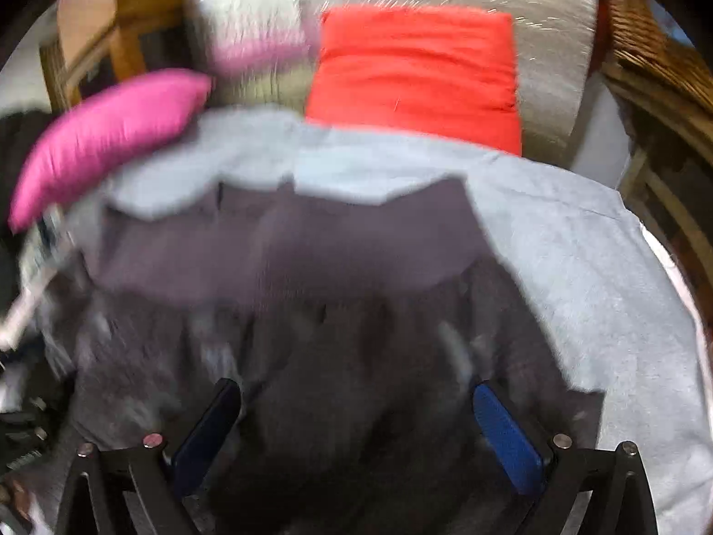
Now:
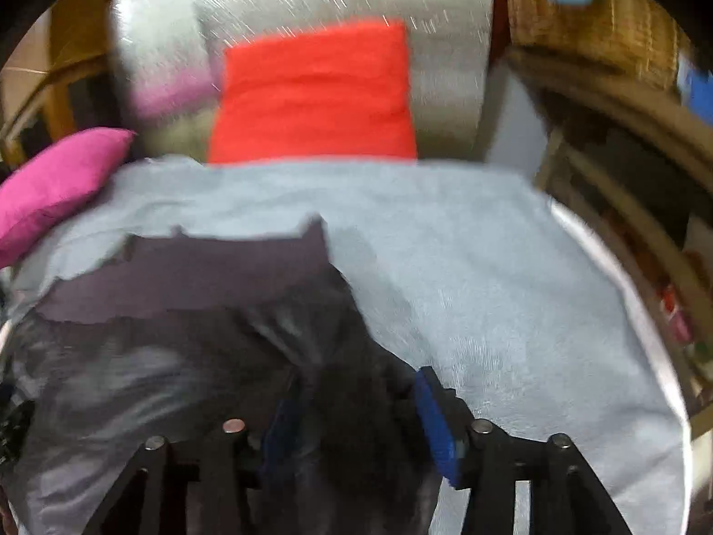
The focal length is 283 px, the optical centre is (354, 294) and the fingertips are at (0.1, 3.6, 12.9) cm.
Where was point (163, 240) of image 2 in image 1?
[264, 194]
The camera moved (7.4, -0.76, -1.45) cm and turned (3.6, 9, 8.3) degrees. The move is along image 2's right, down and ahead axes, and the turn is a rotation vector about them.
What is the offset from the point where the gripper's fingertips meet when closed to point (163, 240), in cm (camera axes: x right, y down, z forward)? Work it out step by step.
In image 1: (264, 194)
Lens distortion: too large to triangulate
Depth by eye ≈ 25.0 cm
Right of the camera ≈ -20.6 cm
Down from the camera ≈ -5.9 cm
From the fingertips = (right, down, depth) − fingertips = (-20.6, -5.9, 25.0) − (0.1, 3.6, 12.9) = (-20.7, -9.5, 12.1) cm
Would the fingertips close on that exact spot? no
